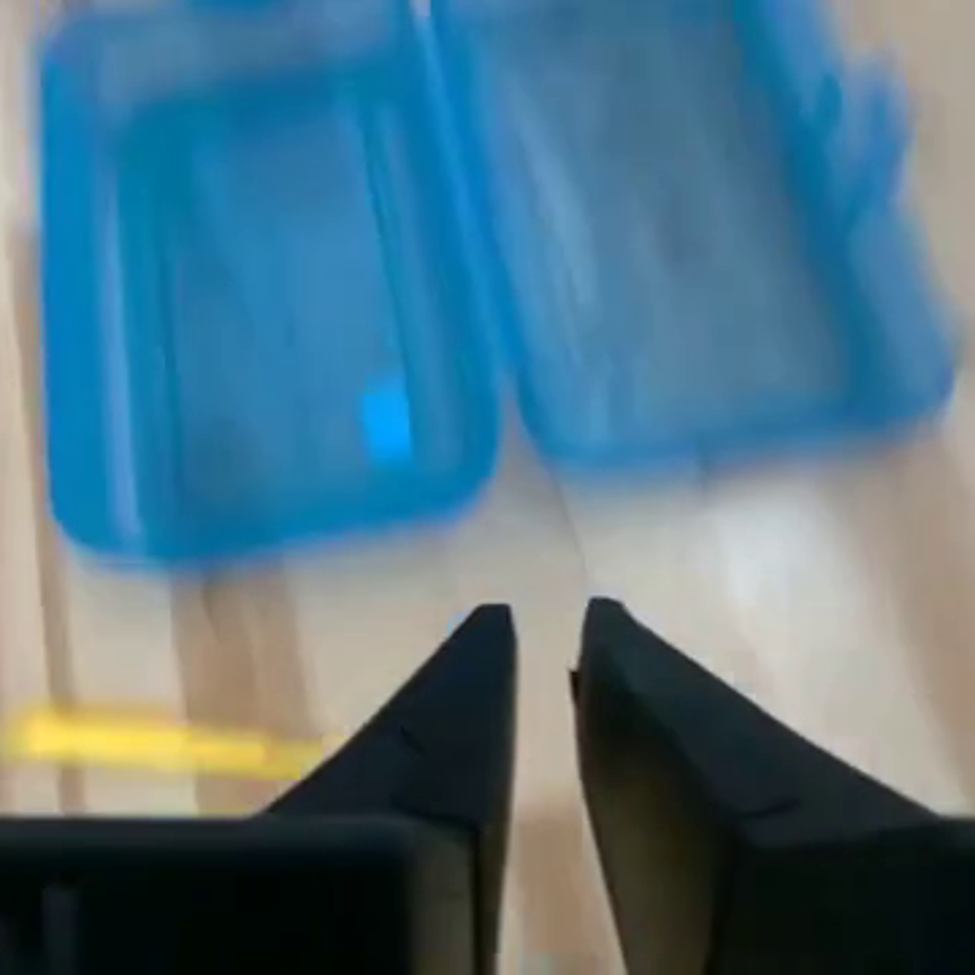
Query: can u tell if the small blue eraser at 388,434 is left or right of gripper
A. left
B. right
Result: A
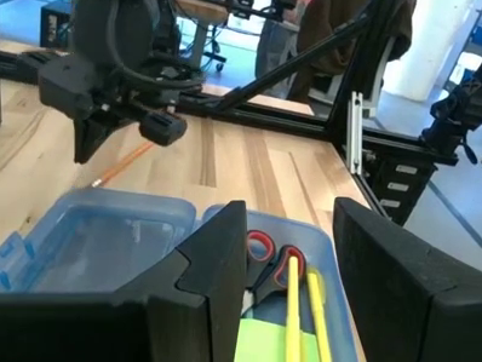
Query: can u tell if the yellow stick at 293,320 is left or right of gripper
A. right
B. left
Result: A
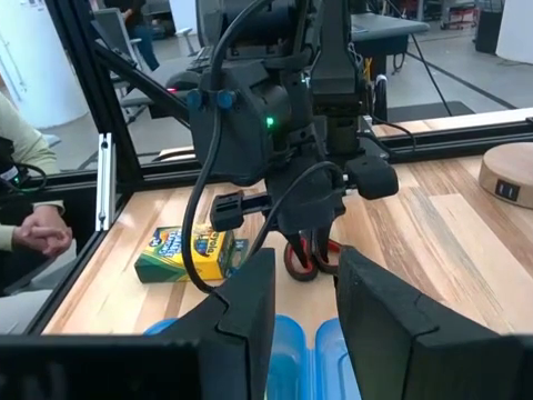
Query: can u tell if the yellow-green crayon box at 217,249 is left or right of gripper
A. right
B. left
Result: B
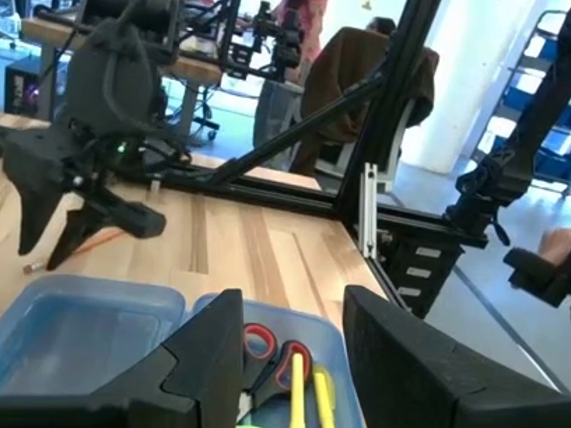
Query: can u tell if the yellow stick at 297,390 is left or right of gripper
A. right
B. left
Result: A
